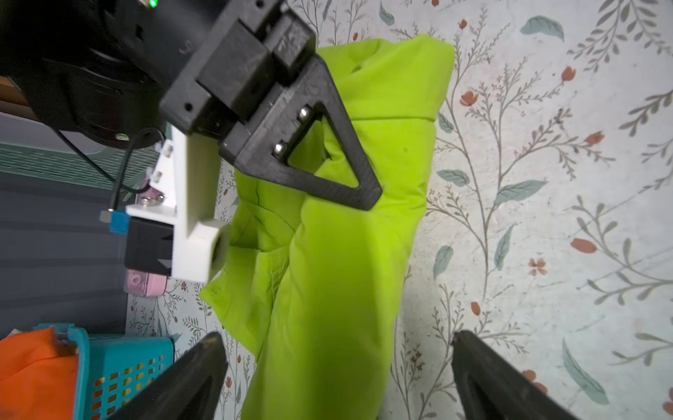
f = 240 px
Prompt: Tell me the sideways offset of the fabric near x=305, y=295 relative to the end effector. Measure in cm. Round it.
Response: It comes to 2 centimeters to the left.

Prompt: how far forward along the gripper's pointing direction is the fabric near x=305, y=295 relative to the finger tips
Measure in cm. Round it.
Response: The fabric near x=305, y=295: 4 centimeters.

